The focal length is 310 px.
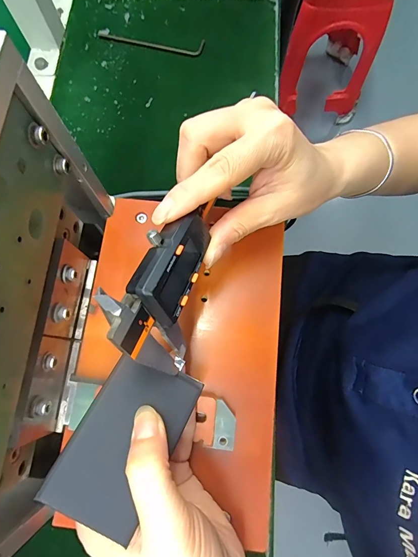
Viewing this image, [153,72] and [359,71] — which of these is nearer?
[153,72]

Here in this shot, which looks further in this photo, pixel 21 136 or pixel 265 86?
pixel 265 86

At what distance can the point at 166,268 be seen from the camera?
5.65 inches

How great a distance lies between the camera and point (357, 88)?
3.665 feet

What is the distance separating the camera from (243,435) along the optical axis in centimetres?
20.5

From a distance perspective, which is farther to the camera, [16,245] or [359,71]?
[359,71]

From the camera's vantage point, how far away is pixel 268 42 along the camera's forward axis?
433 millimetres

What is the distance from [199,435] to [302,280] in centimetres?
38.2

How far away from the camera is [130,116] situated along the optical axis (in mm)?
409

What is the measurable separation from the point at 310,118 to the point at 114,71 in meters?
1.146

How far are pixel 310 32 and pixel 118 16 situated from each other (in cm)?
78.4

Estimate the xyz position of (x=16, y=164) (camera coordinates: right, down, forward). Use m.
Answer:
(-0.089, -0.053, 0.144)

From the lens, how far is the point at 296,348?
458 mm

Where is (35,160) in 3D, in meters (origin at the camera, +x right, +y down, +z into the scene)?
(-0.087, -0.060, 0.158)

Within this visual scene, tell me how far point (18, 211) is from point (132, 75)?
361 millimetres

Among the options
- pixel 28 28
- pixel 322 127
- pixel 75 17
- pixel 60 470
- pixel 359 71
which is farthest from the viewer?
pixel 322 127

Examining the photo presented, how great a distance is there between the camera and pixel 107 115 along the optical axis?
1.339ft

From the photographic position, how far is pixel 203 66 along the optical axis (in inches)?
16.70

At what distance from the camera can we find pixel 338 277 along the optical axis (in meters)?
0.469

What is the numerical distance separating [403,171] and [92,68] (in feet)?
1.336

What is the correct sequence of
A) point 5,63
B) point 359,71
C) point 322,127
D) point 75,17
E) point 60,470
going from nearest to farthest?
point 5,63 < point 60,470 < point 75,17 < point 359,71 < point 322,127

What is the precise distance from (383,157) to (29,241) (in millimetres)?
257

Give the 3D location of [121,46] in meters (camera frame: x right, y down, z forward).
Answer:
(-0.120, -0.318, 0.434)
